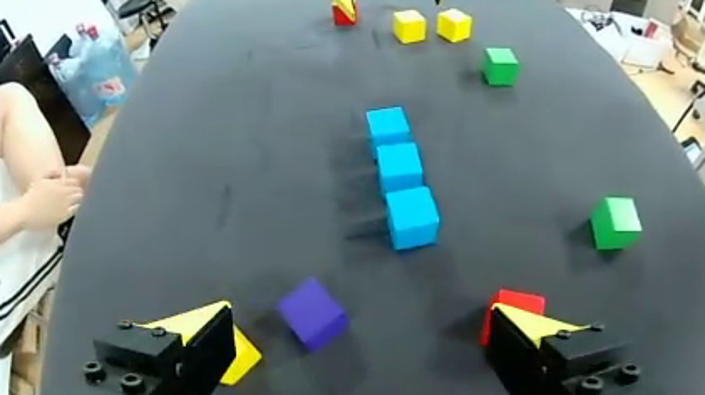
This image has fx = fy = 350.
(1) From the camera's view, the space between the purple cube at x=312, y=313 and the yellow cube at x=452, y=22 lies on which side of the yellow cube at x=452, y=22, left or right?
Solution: left
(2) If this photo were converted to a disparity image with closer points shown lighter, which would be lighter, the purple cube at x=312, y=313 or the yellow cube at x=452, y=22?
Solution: the purple cube
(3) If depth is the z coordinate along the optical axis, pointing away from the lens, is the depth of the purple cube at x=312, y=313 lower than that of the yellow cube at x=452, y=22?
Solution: yes
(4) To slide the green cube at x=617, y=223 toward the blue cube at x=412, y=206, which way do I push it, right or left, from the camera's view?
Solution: left
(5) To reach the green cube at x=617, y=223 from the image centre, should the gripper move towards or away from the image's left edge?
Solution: away from
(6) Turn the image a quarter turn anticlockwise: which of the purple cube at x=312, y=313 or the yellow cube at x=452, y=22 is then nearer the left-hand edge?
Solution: the yellow cube
